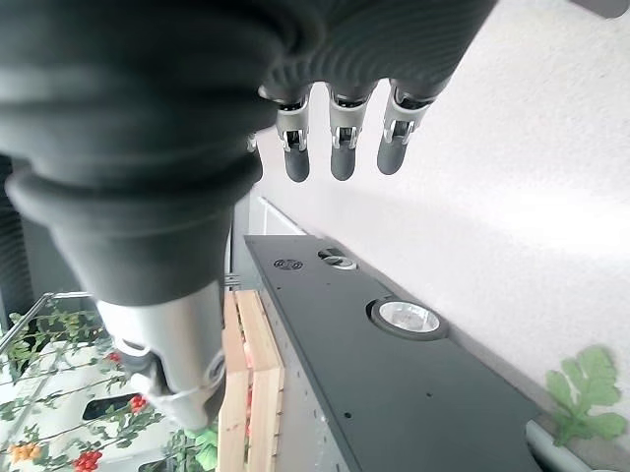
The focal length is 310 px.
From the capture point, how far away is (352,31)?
0.075m

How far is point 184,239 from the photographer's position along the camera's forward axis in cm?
6.2

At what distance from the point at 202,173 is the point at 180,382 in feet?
0.164

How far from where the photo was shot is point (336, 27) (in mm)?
73

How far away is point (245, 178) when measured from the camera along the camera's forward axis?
0.064 metres

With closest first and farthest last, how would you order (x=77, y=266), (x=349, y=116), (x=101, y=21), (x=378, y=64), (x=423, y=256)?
1. (x=101, y=21)
2. (x=77, y=266)
3. (x=378, y=64)
4. (x=349, y=116)
5. (x=423, y=256)

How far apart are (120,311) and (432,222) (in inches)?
19.08

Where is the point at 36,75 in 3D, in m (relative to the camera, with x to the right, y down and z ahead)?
(-0.037, -0.025, 0.044)

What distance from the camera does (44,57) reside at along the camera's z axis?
0.139 feet

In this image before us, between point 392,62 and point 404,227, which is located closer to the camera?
point 392,62

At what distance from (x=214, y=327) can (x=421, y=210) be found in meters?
0.489

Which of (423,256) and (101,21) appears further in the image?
(423,256)

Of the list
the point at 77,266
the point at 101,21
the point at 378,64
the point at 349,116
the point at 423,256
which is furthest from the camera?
the point at 423,256

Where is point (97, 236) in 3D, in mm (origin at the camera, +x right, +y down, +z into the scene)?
(-36, -3, 56)

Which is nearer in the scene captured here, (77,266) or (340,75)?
(77,266)

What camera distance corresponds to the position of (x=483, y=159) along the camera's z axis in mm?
387

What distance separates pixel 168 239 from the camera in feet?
0.198

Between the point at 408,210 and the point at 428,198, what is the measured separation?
0.176 feet

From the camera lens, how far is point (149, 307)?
66 mm

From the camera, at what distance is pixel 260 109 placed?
0.200 ft

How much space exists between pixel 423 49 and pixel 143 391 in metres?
0.114

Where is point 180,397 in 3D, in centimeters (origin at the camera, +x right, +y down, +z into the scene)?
(-3.0, 3.6, 7.7)

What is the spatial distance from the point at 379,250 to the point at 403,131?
49.4cm
